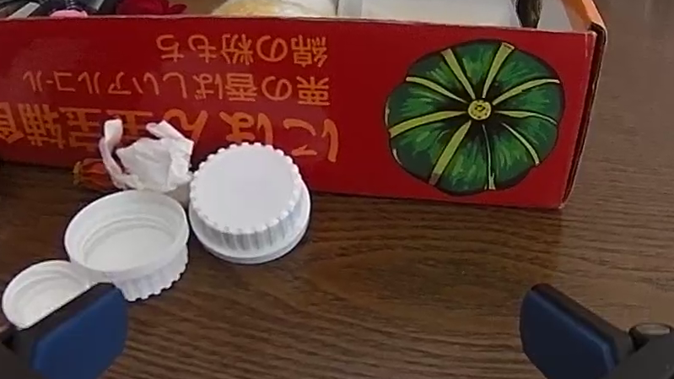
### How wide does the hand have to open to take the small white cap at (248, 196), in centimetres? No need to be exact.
4 cm

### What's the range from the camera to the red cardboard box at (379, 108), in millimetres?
208 mm

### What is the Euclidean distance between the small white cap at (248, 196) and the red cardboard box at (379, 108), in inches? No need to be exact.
2 in

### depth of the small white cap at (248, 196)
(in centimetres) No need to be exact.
20 cm

